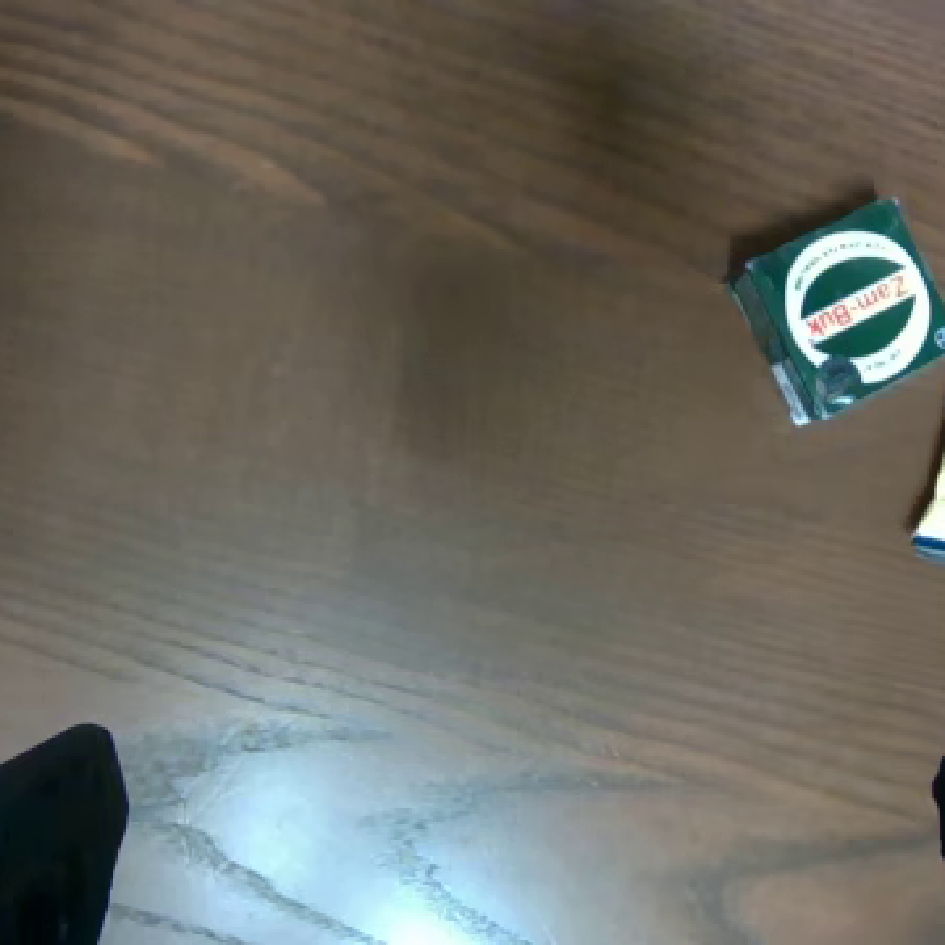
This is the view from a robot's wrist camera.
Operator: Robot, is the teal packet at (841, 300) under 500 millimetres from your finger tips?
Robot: yes
